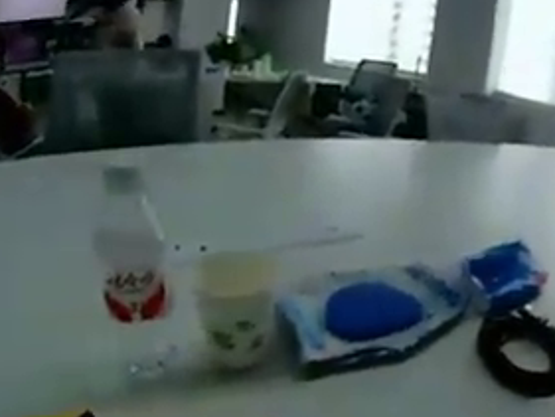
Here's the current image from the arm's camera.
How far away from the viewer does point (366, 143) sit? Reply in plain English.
Depth: 992 millimetres.
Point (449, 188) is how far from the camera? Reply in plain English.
About 719 millimetres from the camera.
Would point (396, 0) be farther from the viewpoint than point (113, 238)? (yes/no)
yes
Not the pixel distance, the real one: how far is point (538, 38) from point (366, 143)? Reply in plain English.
Looks like 2057 millimetres.
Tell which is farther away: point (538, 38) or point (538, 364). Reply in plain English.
Point (538, 38), I'd say.
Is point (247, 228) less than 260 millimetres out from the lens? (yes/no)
no
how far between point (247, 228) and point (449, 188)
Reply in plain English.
roughly 385 millimetres
